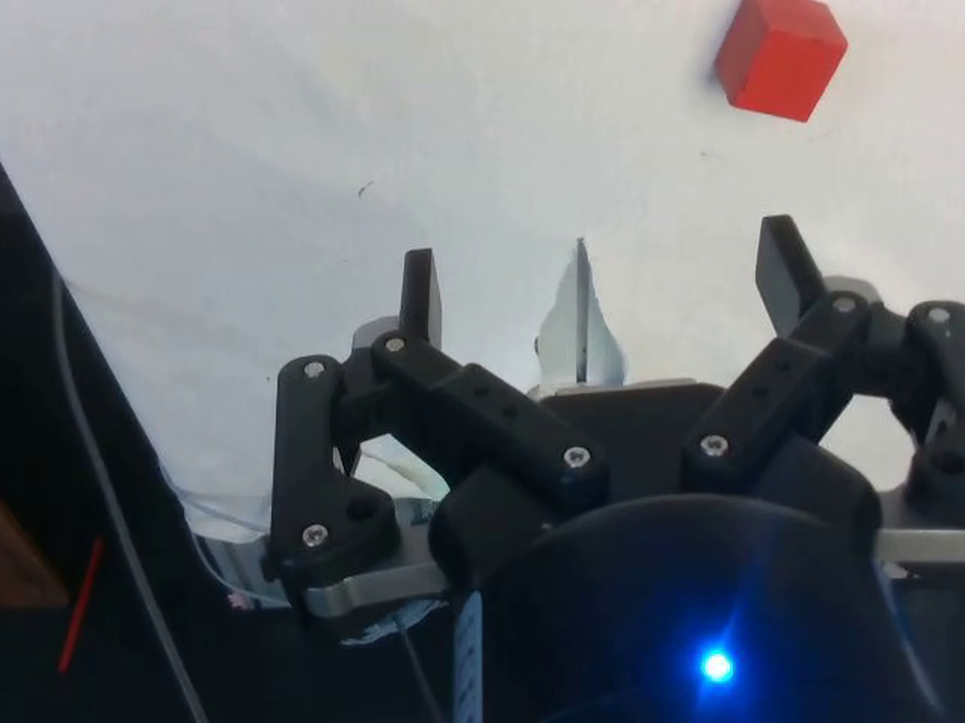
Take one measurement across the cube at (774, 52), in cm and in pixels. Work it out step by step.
Real size: about 6.7 cm
Endpoints: (727, 31), (831, 79)
Apparent size = sqrt((831 - 727)^2 + (79 - 31)^2) = 115 px
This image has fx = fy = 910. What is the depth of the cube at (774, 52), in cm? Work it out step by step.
Distance from the camera = focal length * real size / apparent size = 910 * 6.7 / 115 = 53.0 cm
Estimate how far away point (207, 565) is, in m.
1.029
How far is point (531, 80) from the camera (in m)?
0.565
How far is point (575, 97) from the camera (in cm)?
57.3
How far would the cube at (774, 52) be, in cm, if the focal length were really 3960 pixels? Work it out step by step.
Distance from the camera = focal length * real size / apparent size = 3960 * 6.7 / 115 = 230.7 cm
